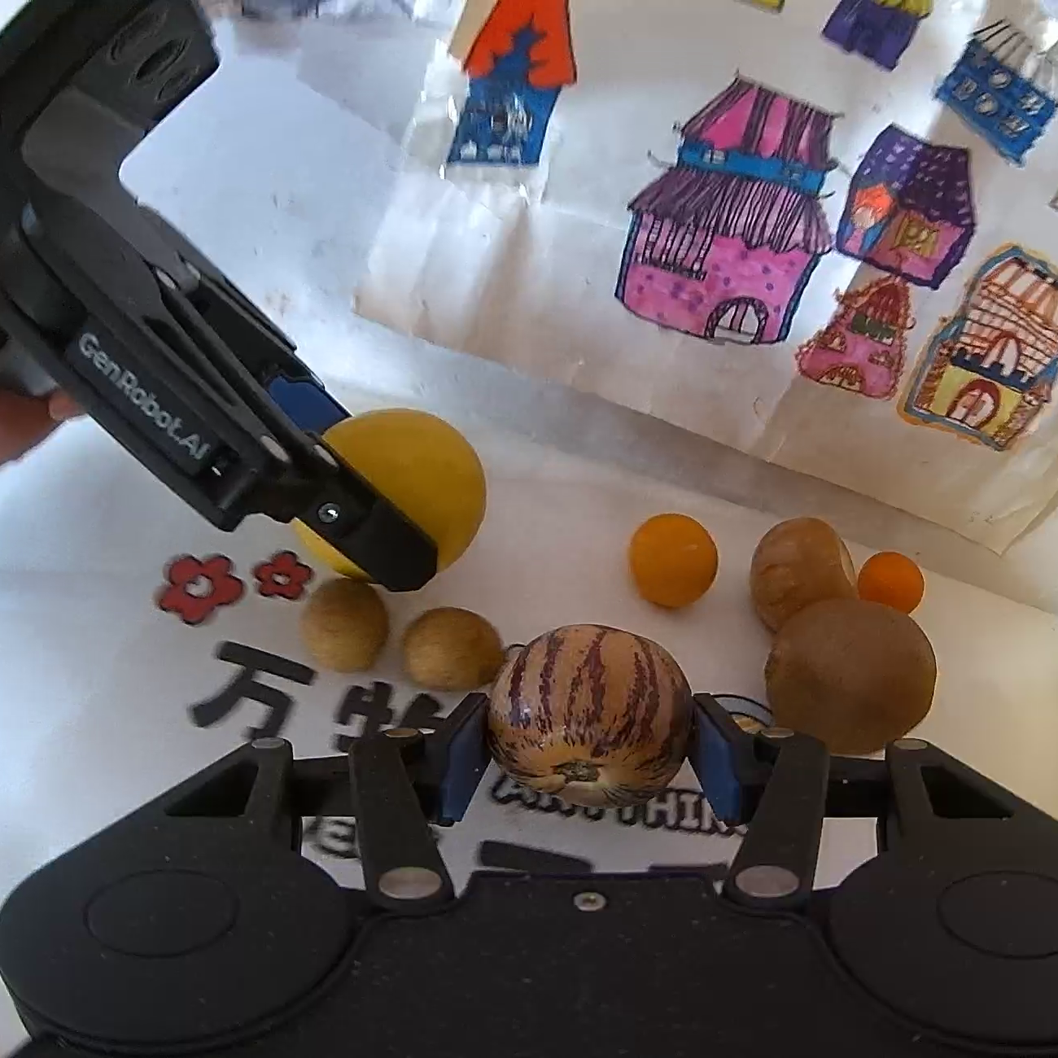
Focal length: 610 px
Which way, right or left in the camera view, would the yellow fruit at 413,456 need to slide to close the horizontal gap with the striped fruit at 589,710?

right

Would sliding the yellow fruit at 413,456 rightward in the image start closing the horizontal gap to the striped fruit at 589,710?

yes

